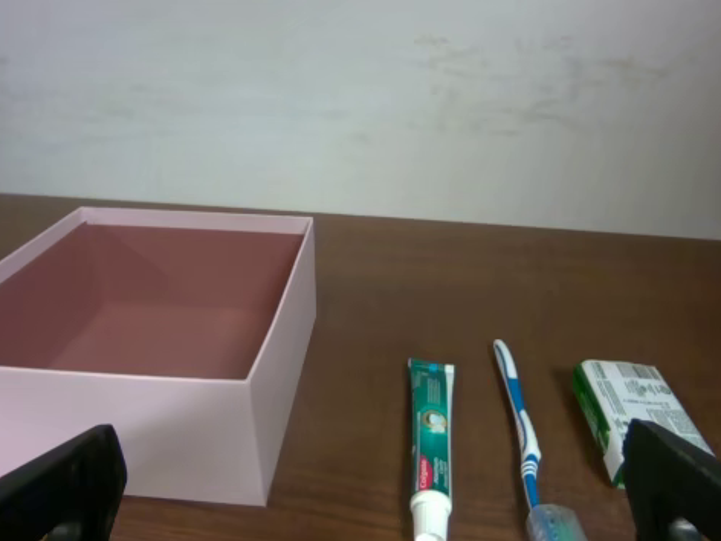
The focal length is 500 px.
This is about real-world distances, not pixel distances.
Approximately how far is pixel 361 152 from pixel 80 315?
350mm

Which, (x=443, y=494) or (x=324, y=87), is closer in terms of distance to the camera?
(x=443, y=494)

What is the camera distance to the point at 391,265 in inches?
20.57

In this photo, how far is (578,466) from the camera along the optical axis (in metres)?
0.30

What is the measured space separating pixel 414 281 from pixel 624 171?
0.29m

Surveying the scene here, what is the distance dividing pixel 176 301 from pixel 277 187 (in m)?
0.24

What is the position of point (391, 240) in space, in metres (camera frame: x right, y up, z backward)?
(0.036, 0.035, -0.575)

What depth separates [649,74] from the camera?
1.694 ft

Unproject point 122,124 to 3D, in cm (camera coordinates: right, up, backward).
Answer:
(-29.8, 18.3, -62.0)

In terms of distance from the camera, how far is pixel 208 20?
1.794ft

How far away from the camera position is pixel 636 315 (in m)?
0.45

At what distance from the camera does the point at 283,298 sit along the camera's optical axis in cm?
29.3

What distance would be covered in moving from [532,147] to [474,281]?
18.9cm

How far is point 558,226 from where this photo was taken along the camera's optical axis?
613 mm

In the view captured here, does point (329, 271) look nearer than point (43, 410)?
No

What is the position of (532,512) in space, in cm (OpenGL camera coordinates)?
(9.2, -12.9, -26.2)

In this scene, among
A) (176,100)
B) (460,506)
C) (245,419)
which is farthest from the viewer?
(176,100)

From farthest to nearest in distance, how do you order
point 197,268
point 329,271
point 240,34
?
point 240,34 > point 329,271 > point 197,268

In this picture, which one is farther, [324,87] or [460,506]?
[324,87]

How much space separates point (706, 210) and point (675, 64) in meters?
0.18

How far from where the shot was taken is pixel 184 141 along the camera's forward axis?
2.036ft

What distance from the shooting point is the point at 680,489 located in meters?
0.08

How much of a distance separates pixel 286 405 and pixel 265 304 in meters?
0.13
